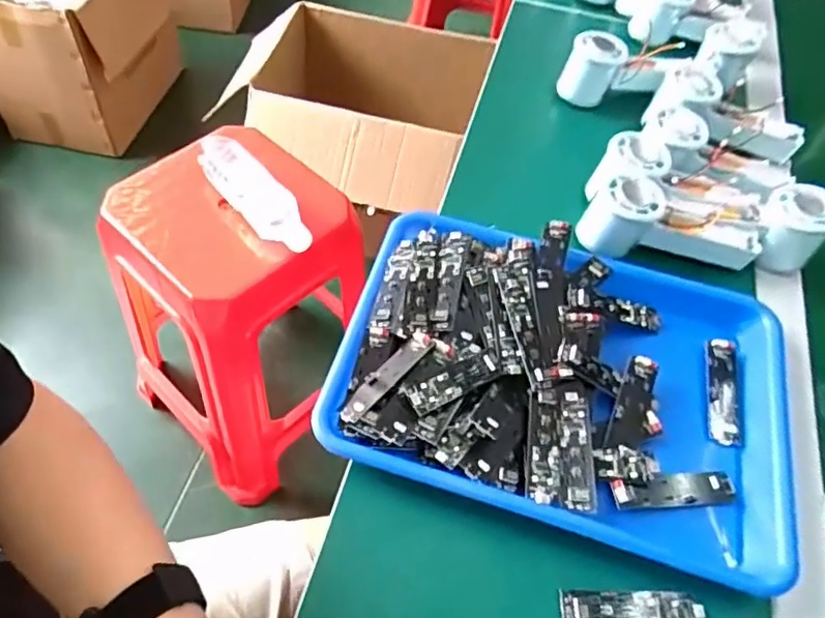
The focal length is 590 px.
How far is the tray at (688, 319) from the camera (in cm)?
46.4
